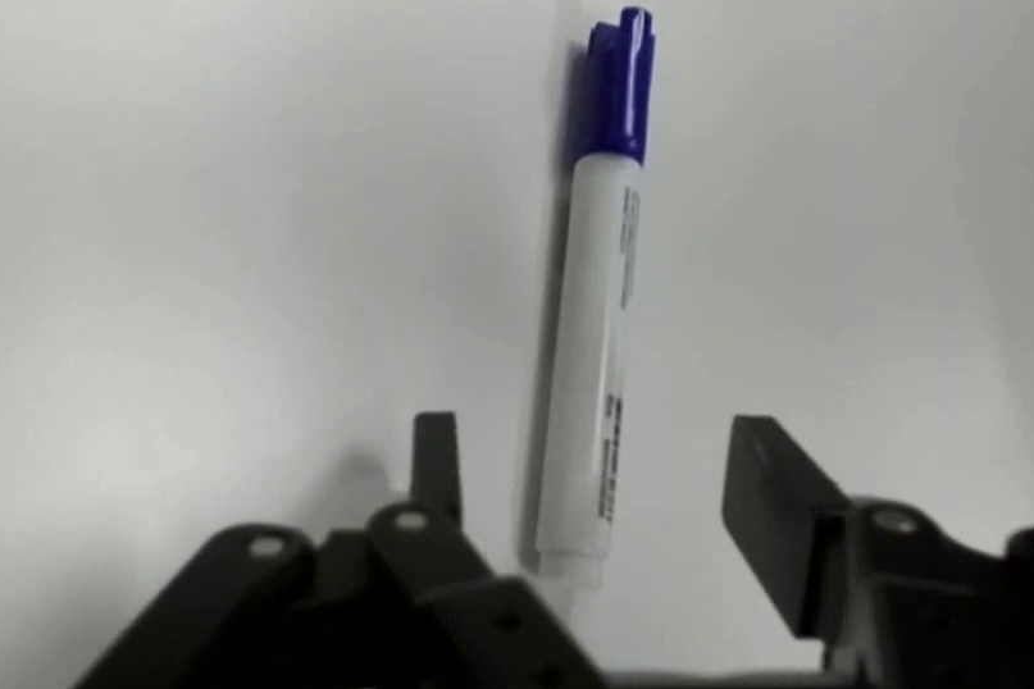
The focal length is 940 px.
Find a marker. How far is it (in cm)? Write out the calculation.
Position in the image: (599, 269)
Edges: (569, 585), (622, 11)
Span in pixels = √((622 − 569)² + (585 − 11)²) = 576 px
Physical span ≈ 13.3 cm
Depth = focal length × physical span ÷ span in pixels = 940 × 13.3 ÷ 576 = 21.7 cm
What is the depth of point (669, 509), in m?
0.214
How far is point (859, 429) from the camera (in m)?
0.252
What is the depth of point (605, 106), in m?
0.219
